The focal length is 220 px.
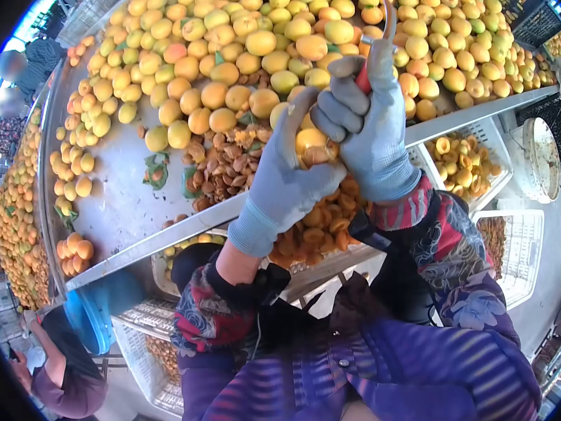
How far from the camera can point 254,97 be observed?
11.11 inches

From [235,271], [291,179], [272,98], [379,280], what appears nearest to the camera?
[291,179]

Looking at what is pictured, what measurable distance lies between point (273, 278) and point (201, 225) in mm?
118

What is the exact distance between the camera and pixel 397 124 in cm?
14.6

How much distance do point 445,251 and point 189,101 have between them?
0.418m

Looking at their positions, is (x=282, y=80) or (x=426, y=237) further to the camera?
(x=282, y=80)

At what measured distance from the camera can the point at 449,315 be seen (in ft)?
0.539

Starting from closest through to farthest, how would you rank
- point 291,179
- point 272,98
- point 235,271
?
point 291,179
point 235,271
point 272,98

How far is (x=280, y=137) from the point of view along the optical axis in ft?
0.594

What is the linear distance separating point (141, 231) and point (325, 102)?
0.384 meters

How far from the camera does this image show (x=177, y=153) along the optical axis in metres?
0.344

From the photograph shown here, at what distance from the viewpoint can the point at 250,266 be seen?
222 mm

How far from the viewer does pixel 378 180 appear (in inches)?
6.94

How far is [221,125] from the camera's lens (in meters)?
0.297

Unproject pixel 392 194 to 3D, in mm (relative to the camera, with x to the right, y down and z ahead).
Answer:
(103, -14, 179)

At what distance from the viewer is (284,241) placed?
21.51 inches

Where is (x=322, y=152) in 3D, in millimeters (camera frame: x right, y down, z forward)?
(38, -53, 189)

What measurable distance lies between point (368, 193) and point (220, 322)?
0.211 metres

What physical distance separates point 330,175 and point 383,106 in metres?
0.074

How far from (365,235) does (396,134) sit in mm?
121

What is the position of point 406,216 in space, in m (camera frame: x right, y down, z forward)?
(0.114, 0.006, 0.172)

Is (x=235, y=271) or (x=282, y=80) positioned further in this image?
(x=282, y=80)
